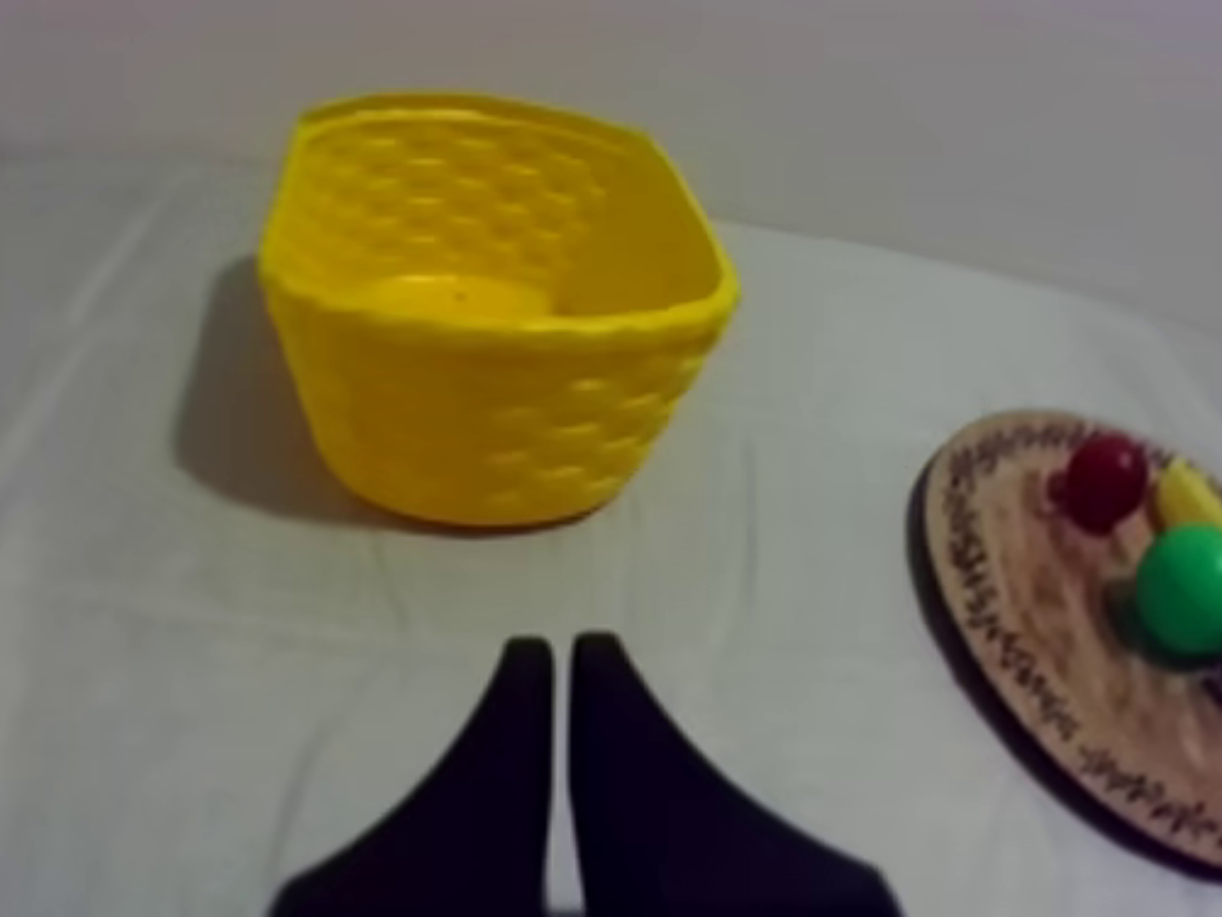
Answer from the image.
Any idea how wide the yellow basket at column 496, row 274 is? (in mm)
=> Maybe 170 mm.
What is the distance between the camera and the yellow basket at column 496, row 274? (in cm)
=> Roughly 55.2 cm.
